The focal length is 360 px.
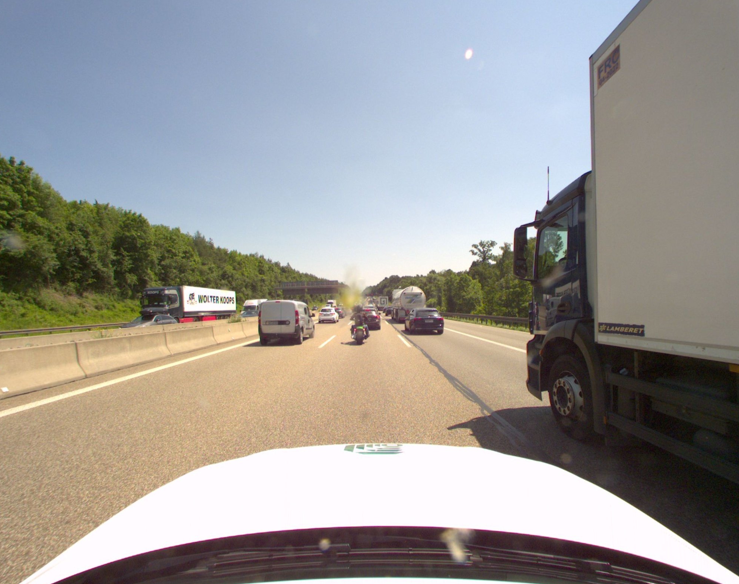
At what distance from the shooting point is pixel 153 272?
203 feet

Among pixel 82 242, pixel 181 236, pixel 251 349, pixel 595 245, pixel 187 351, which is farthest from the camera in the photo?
pixel 181 236

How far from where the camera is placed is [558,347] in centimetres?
453

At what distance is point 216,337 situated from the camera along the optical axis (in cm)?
1532

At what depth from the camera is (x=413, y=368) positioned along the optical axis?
884 centimetres

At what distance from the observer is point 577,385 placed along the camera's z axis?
3.86 m

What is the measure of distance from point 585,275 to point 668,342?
1335 mm

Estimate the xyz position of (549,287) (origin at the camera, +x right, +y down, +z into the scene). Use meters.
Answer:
(2.32, -0.05, 4.66)

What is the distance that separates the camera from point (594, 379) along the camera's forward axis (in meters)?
3.68

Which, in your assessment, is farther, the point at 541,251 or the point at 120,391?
the point at 120,391

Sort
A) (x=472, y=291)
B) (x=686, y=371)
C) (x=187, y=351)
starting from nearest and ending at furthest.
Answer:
1. (x=686, y=371)
2. (x=187, y=351)
3. (x=472, y=291)

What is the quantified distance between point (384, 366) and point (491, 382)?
10.0 feet

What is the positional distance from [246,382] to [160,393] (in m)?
1.57

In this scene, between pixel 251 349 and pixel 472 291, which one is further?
pixel 472 291

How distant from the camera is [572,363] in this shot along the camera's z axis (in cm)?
407

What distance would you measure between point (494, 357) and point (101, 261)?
5543 cm

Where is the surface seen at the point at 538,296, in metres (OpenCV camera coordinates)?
(2.38, 0.07, 5.09)

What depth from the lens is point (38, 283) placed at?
1496 inches

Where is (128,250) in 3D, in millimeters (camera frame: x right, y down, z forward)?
(-36626, -6086, 55173)

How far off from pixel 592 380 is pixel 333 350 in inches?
383

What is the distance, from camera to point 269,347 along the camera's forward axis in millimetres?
14120

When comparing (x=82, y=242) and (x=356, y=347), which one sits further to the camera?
(x=82, y=242)

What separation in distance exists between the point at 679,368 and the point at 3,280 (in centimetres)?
5360
